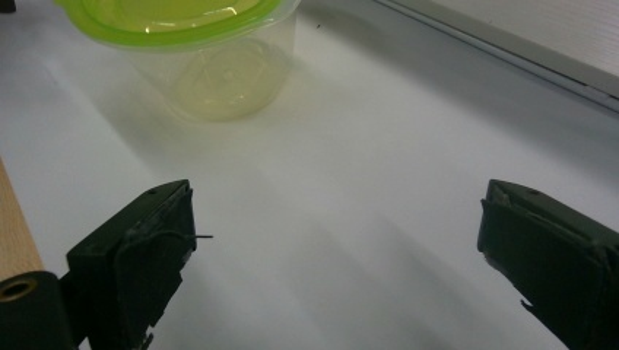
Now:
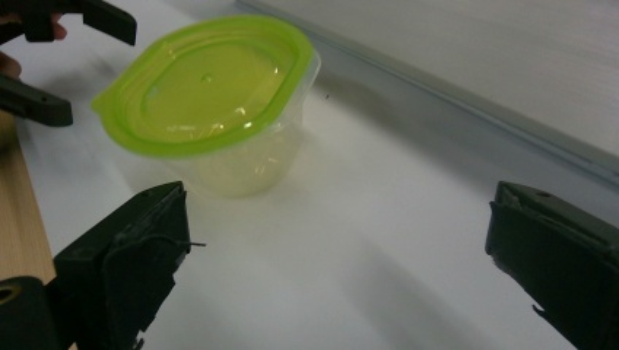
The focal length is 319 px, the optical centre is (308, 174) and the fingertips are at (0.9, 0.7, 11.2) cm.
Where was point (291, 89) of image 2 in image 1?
out of view
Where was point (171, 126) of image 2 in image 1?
[148, 22]
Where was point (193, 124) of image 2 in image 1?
[173, 21]
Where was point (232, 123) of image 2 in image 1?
[220, 16]
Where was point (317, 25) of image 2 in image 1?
out of view
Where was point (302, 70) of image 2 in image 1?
out of view
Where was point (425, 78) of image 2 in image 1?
[422, 5]
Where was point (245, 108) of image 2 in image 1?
[235, 8]
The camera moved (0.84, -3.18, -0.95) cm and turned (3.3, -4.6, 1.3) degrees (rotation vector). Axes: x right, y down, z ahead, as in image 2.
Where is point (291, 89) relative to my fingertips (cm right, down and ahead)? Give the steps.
Same point in image 1: out of view, so can't triangulate
Estimated depth ≈ 14.1 cm
Right of the camera = (x - centre x) × depth / focal length = (291 - 308) × 14.1 / 319 = -0.8 cm
Down from the camera = (y - centre y) × depth / focal length = (89 - 174) × 14.1 / 319 = -3.8 cm
From the fingertips = (right, down, depth) - fingertips = (-0.8, -3.8, 14.1) - (0.9, 0.7, 11.2) = (-1.7, -4.5, 2.9) cm
Is that point where the fingertips would close? no
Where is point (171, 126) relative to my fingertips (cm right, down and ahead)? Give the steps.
Same point in image 1: (148, 22)
Lens distortion: small
Corrected for the turn = (148, 22) rotated by (-3.3, 4.6, -1.3) degrees = (179, 52)
Shift in y = 52 - 126 = -74 px
Pixels from centre = 52 - 174 = -122 px
Depth = (focal length × move down - pixels from centre × move ahead) / shift = (319 × (-3.18) - (-122) × (-0.95)) / (-74) = (-1014.42 - 115.9) / (-74) = -1130.32 / (-74) = 15.3 cm
Right of the camera = (x - centre x) × depth / focal length = (171 - 308) × 15.3 / 319 = -6.6 cm
Down from the camera = (y - centre y) × depth / focal length = (126 - 174) × 15.3 / 319 = -2.3 cm
From the fingertips = (right, down, depth) - fingertips = (-6.6, -2.3, 15.3) - (0.9, 0.7, 11.2) = (-7.5, -3.0, 4.1) cm
Is that point where the fingertips would close? no
